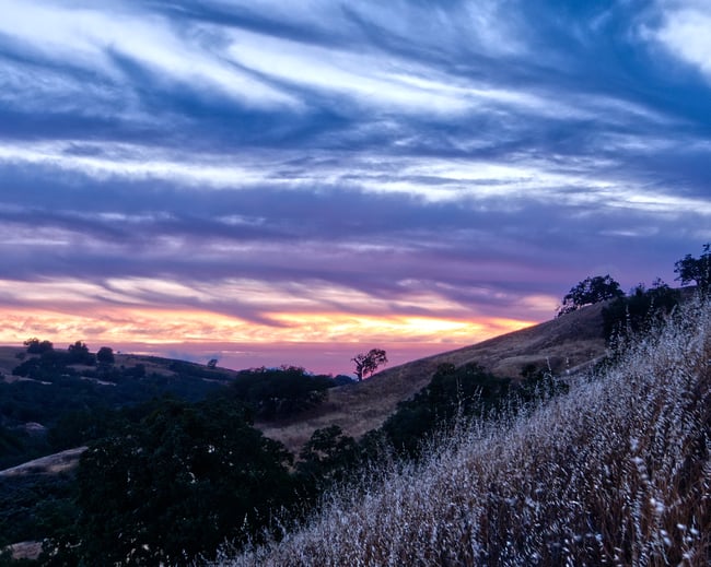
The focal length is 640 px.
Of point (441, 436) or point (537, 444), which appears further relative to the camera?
point (441, 436)

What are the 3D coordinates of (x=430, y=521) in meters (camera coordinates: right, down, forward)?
(0.79, 2.52, 6.73)

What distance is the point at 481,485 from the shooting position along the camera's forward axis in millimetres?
7297

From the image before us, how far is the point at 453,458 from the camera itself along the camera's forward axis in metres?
9.23

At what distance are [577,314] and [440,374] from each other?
33.7 metres

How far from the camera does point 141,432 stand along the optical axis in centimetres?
1717

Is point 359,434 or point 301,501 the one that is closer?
point 301,501

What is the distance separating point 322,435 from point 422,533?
17541mm

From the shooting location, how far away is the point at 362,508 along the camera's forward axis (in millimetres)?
8750

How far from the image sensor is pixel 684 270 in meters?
60.2

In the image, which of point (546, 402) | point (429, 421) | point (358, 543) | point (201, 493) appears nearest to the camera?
point (358, 543)

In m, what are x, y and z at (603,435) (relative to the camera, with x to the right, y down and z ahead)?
(2.64, 1.62, 6.79)

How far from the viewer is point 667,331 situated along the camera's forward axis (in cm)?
1076

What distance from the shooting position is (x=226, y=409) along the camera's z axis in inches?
711

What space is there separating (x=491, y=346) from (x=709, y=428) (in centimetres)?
6149

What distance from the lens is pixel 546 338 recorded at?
189 feet

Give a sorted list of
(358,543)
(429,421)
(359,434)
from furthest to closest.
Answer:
1. (359,434)
2. (429,421)
3. (358,543)

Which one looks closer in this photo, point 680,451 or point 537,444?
point 680,451

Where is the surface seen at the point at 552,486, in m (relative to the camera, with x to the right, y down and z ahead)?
(1.90, 1.96, 6.15)

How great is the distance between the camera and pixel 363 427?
4300 cm

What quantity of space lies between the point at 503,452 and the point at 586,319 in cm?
5217

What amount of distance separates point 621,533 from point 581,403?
12.9 ft

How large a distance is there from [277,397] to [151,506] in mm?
38355
